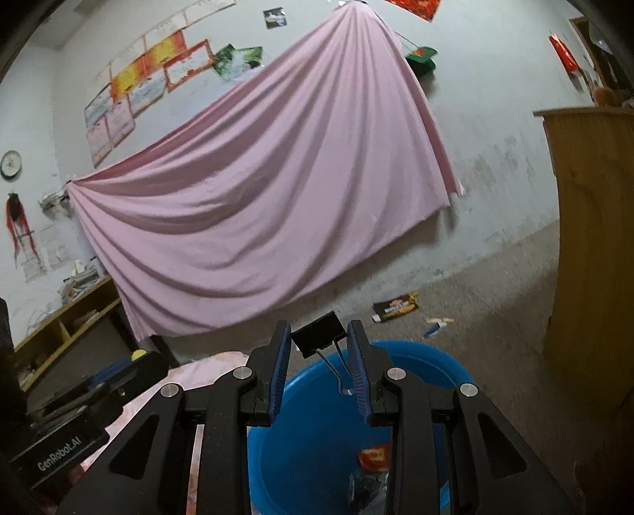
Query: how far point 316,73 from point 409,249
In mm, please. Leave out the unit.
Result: 902
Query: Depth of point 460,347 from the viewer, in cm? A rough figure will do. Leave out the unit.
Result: 72
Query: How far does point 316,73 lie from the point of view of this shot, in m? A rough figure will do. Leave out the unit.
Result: 0.79
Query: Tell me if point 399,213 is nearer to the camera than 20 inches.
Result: no
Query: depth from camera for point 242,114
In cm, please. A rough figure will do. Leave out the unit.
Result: 84
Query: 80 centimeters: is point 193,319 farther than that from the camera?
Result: yes
